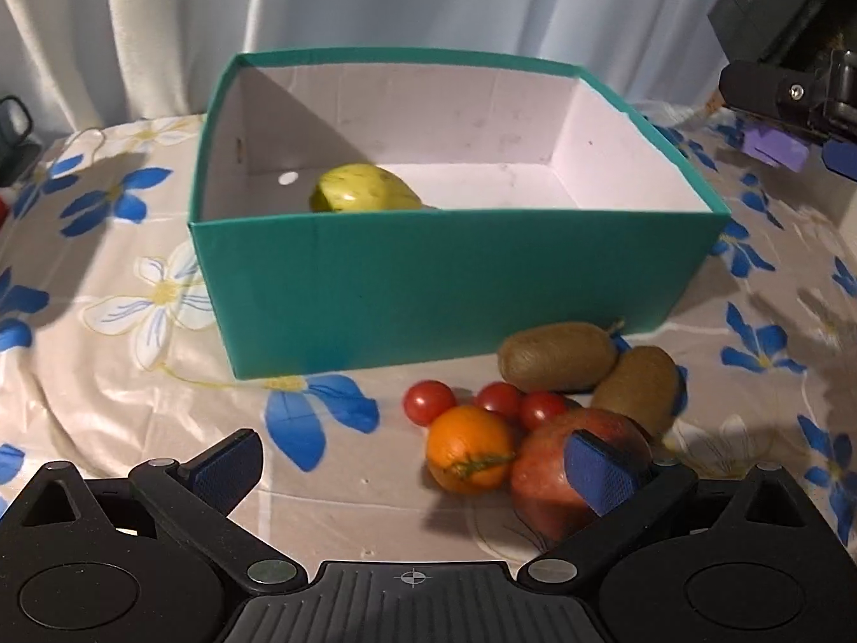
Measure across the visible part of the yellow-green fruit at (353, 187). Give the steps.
Actual size ~ 5.9 cm
Edges: (314, 189), (408, 185)
Apparent size = sqrt((408 - 314)**2 + (189 - 185)**2) = 94 px
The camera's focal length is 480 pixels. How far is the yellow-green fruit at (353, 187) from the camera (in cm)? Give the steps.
Distance = focal length * actual size / apparent size = 480 * 5.9 / 94 = 30.1 cm
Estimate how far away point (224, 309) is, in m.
0.20
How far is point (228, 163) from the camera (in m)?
0.28
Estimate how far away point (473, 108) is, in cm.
36.8
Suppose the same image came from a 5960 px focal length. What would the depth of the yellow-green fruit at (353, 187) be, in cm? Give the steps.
Distance = focal length * actual size / apparent size = 5960 * 5.9 / 94 = 374.1 cm
